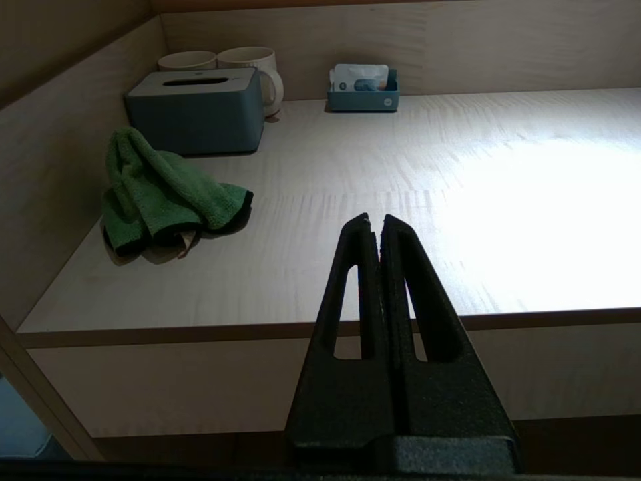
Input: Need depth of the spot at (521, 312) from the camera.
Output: Roughly 35.4 centimeters.
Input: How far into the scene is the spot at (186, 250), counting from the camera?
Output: 44.5 centimeters from the camera.
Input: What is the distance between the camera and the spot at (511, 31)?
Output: Depth: 70.5 centimeters.
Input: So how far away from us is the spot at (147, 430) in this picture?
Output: About 45.8 centimeters.
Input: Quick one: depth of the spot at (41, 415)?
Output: Looks like 44.2 centimeters.
